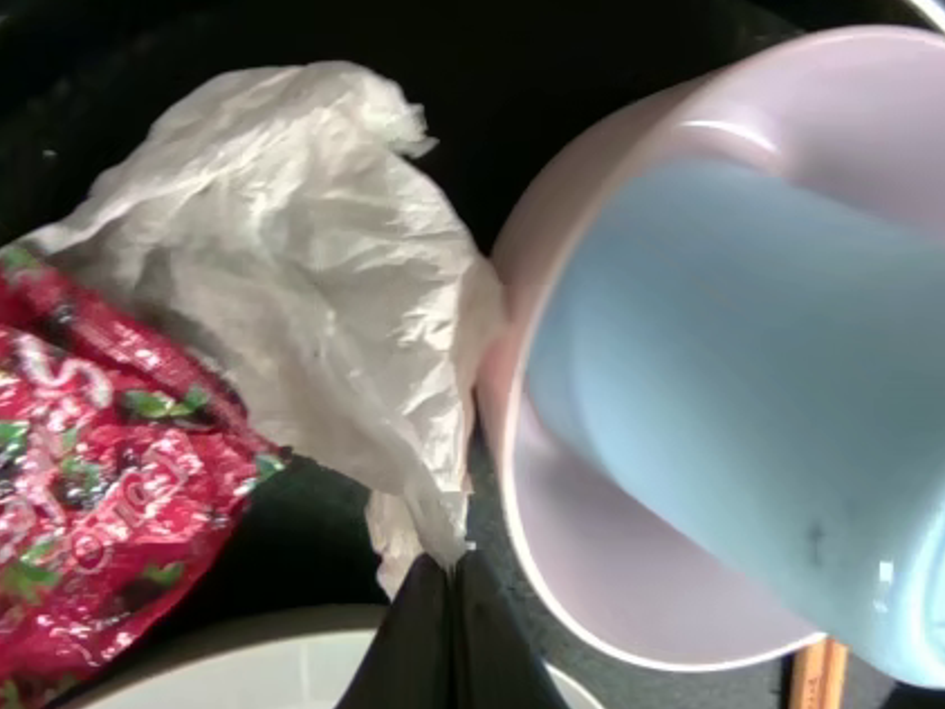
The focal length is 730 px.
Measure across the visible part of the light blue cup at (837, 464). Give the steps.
Real span ≈ 5.5 cm
Edge pixels: (783, 599), (927, 241)
Apparent span = √((927 − 783)² + (599 − 241)²) = 386 px
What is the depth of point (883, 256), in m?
0.104
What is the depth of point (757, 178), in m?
0.131
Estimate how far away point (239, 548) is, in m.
0.155
